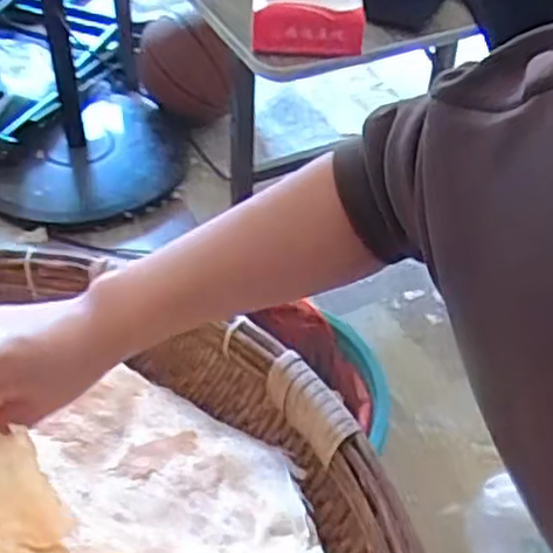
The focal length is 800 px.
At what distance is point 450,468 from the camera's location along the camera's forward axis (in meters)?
1.028

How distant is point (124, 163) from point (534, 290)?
1.084m

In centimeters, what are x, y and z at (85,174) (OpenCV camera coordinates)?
(-31.2, -16.7, 131.3)

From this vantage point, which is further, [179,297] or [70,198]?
[70,198]

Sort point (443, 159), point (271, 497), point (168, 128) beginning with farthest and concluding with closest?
point (168, 128) > point (271, 497) > point (443, 159)

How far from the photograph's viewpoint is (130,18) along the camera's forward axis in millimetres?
1422

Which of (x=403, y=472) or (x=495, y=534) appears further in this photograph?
(x=403, y=472)

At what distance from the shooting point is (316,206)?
1.634 feet

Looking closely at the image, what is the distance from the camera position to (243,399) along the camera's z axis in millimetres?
619

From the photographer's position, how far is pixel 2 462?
439mm

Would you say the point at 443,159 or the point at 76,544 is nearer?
the point at 443,159

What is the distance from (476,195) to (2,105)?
3.827 ft

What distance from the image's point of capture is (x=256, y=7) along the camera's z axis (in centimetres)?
80.8

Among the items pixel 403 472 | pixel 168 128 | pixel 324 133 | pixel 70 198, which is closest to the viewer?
pixel 403 472

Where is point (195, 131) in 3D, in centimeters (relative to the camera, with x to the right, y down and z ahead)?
(-14.1, -25.5, 140.0)

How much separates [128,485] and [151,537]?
4.2cm

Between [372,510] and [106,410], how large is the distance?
0.204m

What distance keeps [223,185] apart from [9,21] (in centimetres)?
63.5

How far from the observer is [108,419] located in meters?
0.574

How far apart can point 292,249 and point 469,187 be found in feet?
0.537

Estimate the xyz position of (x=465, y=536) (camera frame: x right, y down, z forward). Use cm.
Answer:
(22.2, 30.4, 93.1)

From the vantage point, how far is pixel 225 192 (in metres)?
1.335

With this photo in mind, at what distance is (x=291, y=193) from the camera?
19.52 inches
